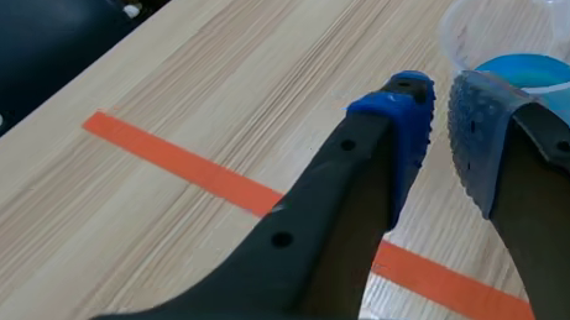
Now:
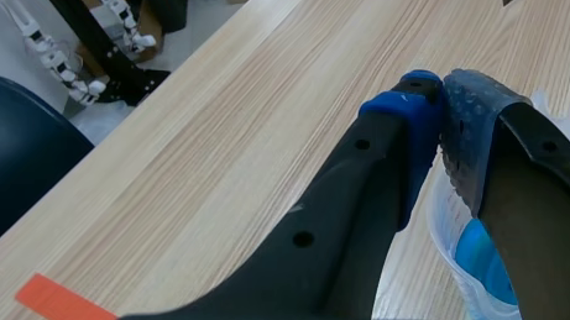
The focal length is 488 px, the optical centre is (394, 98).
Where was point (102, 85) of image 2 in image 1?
[135, 10]
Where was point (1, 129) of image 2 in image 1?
[62, 3]
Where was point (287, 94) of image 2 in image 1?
out of view
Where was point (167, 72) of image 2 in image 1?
hidden
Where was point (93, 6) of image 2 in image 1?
out of view
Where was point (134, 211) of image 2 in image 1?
[180, 68]
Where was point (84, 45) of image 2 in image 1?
out of view
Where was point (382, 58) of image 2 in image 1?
out of view
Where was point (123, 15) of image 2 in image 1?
out of view
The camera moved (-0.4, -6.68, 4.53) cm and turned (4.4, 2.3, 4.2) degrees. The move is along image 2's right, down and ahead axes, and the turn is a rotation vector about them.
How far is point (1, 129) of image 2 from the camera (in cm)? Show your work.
Match in image 1: (62, 3)
Lens distortion: too large to triangulate
Estimated depth ≈ 47.3 cm
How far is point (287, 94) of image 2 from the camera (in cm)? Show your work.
Match in image 1: out of view, so can't triangulate
Estimated depth ≈ 44.2 cm
